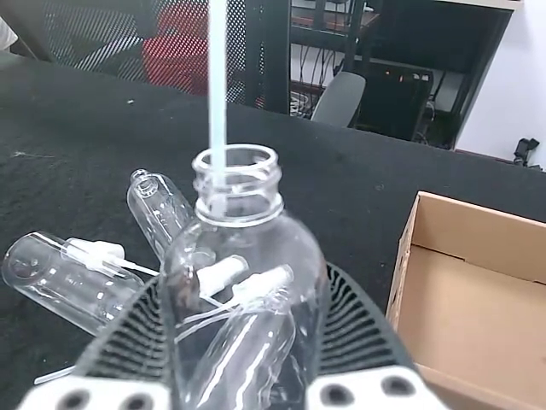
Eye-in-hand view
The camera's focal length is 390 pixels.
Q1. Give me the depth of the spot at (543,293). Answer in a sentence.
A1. The depth of the spot at (543,293) is 314 millimeters.

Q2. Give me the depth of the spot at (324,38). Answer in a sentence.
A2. The depth of the spot at (324,38) is 1107 millimeters.

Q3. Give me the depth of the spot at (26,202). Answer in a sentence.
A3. The depth of the spot at (26,202) is 350 millimeters.

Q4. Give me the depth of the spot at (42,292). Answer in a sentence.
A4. The depth of the spot at (42,292) is 261 millimeters.

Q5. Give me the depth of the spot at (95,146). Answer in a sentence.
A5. The depth of the spot at (95,146) is 427 millimeters.

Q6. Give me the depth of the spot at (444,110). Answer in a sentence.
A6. The depth of the spot at (444,110) is 1629 millimeters.

